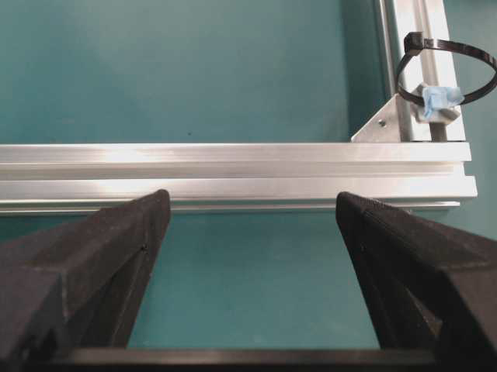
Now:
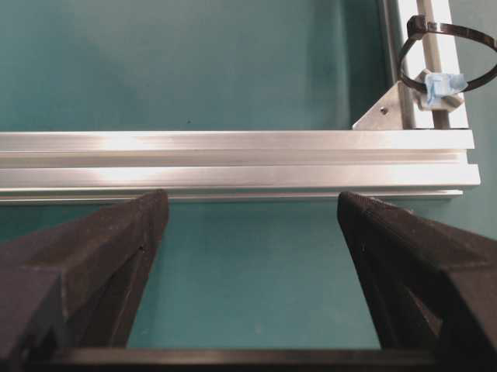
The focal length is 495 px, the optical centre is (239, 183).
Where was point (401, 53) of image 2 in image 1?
[399, 67]
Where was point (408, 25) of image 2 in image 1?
[405, 42]
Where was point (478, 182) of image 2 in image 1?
[475, 194]
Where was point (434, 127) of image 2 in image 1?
[431, 139]
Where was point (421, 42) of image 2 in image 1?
[418, 57]
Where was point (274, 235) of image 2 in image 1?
[274, 247]
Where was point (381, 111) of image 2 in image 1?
[379, 123]
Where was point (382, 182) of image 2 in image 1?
[381, 194]
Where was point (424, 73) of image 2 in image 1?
[421, 86]
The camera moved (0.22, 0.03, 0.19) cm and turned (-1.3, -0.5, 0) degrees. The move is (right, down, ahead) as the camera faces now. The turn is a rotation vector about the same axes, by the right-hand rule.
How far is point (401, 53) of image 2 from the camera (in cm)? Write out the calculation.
Match in image 1: (399, 67)
Lens distortion: small
Without the rotation = (399, 67) rotated by (1.3, 0.5, 0) degrees = (405, 55)
Parallax in x = 405 − 401 = 4 px, too small to triangulate
Estimated depth ≈ 21.6 cm
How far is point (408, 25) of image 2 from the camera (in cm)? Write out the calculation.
Match in image 1: (405, 42)
Lens distortion: small
Without the rotation = (405, 42) rotated by (1.3, 0.5, 0) degrees = (411, 29)
Parallax in y = 29 − 25 = 4 px, too small to triangulate
Estimated depth ≈ 19.6 cm
